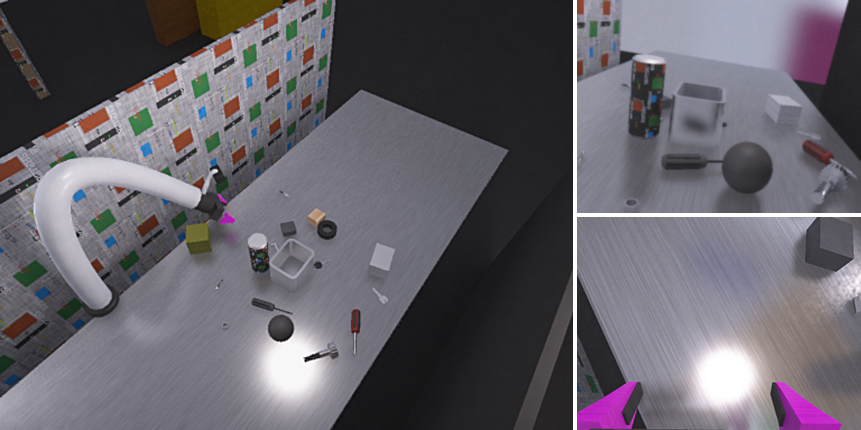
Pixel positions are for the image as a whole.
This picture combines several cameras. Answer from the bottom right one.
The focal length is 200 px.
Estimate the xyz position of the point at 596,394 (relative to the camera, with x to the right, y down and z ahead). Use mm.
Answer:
(-402, 235, 629)

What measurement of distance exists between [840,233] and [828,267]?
3.2 centimetres

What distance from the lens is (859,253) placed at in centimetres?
24.4

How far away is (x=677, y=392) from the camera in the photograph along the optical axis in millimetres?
145

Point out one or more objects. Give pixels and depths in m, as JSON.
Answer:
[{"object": "block", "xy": [829, 243], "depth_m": 0.205}]

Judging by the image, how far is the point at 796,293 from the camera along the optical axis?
20.3 cm

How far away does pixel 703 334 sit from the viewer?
0.543 feet

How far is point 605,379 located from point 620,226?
2.258ft

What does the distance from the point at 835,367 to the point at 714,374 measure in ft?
0.379

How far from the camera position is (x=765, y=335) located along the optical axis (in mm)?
179

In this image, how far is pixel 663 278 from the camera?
0.573ft

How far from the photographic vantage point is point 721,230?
207 millimetres

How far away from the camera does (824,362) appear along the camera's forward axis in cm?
18.4

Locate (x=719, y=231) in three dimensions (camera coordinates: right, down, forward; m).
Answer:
(0.000, -0.088, 0.206)
